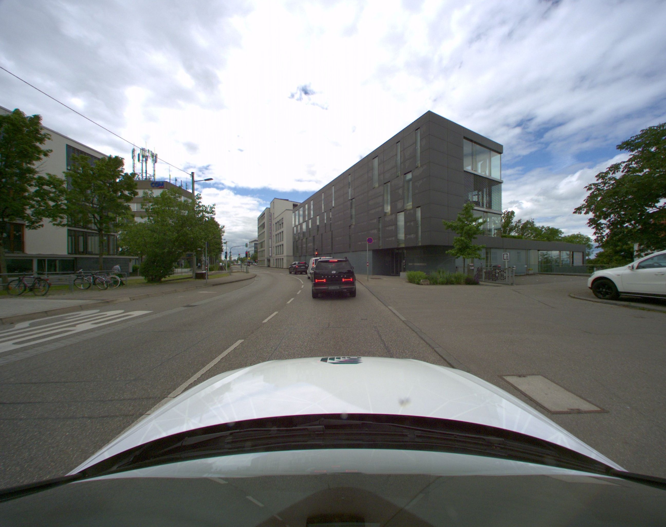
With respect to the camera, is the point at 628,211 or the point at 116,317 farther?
the point at 628,211

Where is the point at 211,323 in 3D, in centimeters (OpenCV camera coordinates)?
(-334, 160, 660)

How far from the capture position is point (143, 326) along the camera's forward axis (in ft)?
21.3

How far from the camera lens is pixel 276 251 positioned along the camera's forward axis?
7385cm

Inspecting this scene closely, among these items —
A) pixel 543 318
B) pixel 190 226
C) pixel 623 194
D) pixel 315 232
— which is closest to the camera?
pixel 543 318

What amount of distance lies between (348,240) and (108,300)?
24.8 metres

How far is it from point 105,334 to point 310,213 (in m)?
40.7

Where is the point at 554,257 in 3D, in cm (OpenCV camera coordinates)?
(2791, -62, 3203)

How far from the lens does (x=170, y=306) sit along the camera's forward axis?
374 inches

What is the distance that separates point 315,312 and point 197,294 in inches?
332

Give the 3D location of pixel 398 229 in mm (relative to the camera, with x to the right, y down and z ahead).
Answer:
(5571, -2995, 22988)

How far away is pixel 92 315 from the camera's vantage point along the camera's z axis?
783cm

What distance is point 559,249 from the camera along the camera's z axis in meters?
32.5

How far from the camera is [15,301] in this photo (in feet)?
30.2

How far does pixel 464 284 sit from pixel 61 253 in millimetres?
34926

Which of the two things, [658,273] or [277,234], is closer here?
[658,273]

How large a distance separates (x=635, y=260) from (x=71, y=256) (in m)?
37.5

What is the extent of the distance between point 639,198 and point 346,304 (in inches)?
487

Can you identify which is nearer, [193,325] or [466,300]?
[193,325]

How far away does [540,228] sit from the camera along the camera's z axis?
73.2 meters

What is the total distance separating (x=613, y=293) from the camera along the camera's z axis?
8.71 meters

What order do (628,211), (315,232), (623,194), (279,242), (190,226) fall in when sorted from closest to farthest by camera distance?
(628,211)
(623,194)
(190,226)
(315,232)
(279,242)

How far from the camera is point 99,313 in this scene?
813 centimetres
